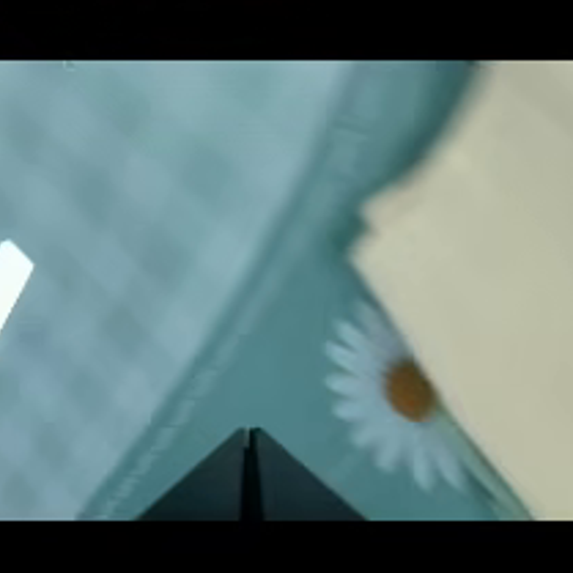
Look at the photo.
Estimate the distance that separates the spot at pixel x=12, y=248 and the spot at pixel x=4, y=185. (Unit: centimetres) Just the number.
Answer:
5.7
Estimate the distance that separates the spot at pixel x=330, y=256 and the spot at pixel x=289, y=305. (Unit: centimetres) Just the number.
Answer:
4.8
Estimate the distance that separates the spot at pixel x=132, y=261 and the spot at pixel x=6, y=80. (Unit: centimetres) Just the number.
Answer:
18.3
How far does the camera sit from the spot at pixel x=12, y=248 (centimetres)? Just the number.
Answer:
56.2
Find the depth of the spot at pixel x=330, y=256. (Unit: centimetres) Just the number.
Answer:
45.1
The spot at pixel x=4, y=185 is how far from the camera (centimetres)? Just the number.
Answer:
54.3
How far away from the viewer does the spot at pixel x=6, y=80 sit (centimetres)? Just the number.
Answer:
51.9
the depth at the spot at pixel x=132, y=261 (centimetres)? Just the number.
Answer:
51.3
